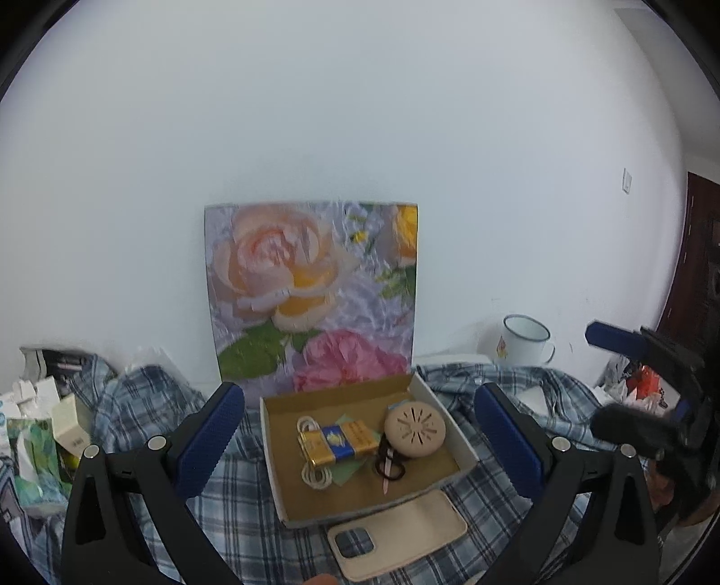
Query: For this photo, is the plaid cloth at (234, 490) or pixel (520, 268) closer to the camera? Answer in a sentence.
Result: That's the plaid cloth at (234, 490).
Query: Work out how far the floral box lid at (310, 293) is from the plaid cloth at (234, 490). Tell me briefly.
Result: Approximately 28.0 cm.
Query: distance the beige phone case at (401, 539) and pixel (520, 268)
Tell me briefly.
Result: Best guess: 56.8 cm.
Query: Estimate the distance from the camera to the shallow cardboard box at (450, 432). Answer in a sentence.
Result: The depth is 33.6 cm.
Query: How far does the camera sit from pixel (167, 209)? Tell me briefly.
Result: Roughly 29.8 cm.
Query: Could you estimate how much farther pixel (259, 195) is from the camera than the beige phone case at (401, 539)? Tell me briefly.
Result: Approximately 12.0 cm.
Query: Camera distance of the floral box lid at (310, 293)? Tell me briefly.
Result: Maybe 37.0 cm.
